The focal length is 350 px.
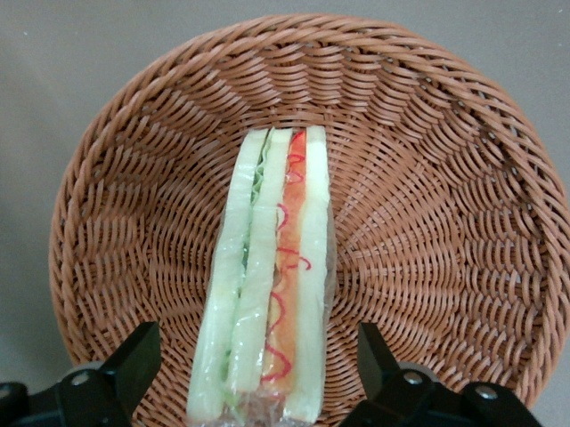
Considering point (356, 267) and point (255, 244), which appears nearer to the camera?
point (255, 244)

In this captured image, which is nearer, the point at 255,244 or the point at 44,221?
the point at 255,244

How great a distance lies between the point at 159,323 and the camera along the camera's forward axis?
0.245 m

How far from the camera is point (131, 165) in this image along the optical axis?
206mm

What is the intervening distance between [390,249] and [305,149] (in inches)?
3.54

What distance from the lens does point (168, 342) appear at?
0.245 metres

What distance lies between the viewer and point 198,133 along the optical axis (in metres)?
0.218

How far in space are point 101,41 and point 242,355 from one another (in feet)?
0.729

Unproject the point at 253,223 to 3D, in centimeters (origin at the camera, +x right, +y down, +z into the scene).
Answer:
(-1.6, 0.3, 16.1)

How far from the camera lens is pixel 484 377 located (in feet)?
0.692

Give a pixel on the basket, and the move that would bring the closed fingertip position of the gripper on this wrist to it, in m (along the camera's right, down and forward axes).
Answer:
[427, 223], offset (0.101, -0.049, 0.056)

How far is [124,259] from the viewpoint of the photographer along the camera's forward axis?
0.230 m

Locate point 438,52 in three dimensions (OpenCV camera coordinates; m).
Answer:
(0.072, -0.079, 0.164)

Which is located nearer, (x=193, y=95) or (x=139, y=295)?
(x=193, y=95)

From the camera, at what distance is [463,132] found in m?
0.183

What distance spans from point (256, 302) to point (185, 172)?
0.121 meters

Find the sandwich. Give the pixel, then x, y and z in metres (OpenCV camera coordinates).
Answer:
(272,284), at (-0.006, 0.028, 0.144)

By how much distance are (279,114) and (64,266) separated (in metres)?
0.157

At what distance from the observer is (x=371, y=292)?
0.762 feet
